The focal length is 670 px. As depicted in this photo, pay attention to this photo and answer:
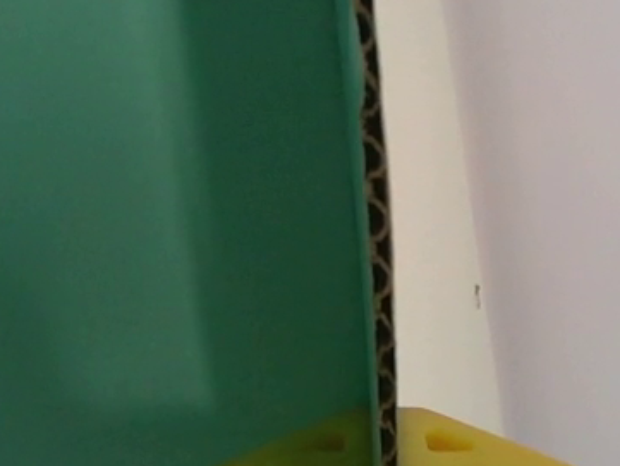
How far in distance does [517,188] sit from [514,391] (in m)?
0.190

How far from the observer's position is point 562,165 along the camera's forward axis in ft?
1.657

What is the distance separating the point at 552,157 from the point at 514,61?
0.265ft

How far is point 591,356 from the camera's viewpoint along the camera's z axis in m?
0.549

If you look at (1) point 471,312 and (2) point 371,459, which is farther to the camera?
(1) point 471,312

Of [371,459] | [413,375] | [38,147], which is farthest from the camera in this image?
[413,375]

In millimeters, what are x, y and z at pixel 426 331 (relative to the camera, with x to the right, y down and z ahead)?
(69, 57, 392)

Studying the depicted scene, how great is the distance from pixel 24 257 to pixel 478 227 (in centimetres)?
49.0

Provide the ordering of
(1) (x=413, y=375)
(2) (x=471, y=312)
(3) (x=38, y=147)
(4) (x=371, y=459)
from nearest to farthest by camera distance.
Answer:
1. (4) (x=371, y=459)
2. (3) (x=38, y=147)
3. (1) (x=413, y=375)
4. (2) (x=471, y=312)

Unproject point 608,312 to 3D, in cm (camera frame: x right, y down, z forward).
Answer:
(24.3, 6.5, 52.8)

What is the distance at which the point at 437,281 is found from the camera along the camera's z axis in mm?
416

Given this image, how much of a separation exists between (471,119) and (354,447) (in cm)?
47.4

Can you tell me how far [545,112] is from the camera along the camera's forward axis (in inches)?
19.54

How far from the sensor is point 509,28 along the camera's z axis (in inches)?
19.18

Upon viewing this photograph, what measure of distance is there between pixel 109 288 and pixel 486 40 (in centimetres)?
45.5

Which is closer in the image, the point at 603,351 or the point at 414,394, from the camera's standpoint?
the point at 414,394

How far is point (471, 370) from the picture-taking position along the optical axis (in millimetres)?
478

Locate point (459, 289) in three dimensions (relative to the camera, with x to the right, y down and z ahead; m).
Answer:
(0.104, 0.039, 0.463)

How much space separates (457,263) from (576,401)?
20.7 cm

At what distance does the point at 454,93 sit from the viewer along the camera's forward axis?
19.62 inches

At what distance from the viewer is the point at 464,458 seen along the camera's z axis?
2.99 inches

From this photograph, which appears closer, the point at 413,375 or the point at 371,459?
the point at 371,459

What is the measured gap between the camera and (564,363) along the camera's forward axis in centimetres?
56.4
